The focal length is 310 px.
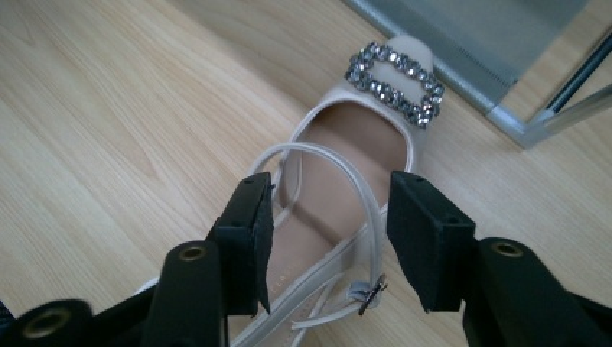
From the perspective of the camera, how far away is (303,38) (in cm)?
22.8

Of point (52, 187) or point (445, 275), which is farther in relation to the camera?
point (52, 187)

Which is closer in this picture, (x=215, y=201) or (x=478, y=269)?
(x=478, y=269)

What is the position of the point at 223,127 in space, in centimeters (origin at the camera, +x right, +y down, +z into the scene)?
(-5.7, -3.2, 21.7)

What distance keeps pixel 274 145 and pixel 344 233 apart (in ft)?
0.237

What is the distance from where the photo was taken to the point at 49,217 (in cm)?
20.8

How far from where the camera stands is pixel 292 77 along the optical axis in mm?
223

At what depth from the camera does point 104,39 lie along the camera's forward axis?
232 millimetres

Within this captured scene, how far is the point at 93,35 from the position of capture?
233mm

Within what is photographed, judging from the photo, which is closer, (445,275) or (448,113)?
(445,275)

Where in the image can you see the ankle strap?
(339, 162)

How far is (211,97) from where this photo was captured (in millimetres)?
221

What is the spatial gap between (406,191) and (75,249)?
217 mm

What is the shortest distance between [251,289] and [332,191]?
0.403ft

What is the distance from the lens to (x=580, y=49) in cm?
22.1

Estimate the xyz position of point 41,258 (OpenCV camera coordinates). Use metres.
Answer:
(-0.172, 0.055, 0.203)

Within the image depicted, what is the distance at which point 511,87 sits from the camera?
21.6 cm

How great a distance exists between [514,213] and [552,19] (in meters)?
0.146
